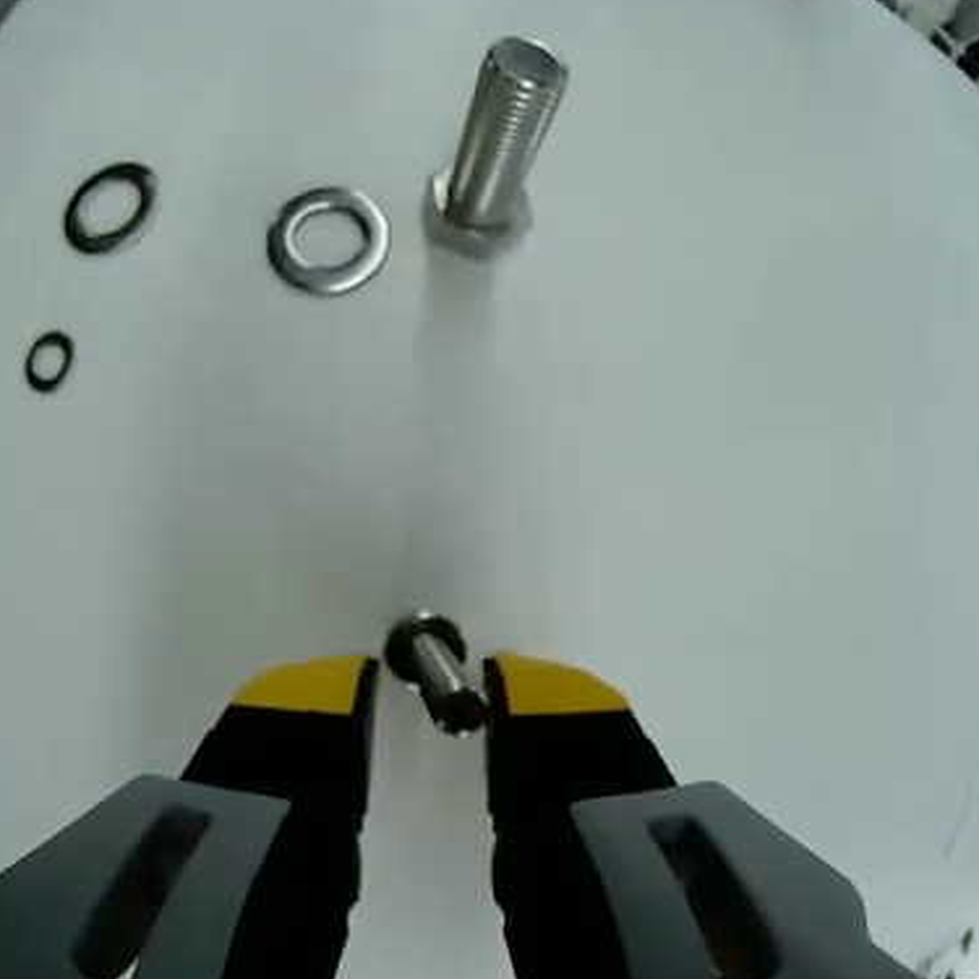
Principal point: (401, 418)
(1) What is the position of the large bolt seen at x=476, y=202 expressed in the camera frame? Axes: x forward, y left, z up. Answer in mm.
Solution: (141, -17, 58)
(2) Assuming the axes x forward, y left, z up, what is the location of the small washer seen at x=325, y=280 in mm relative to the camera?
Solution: (153, 25, 39)
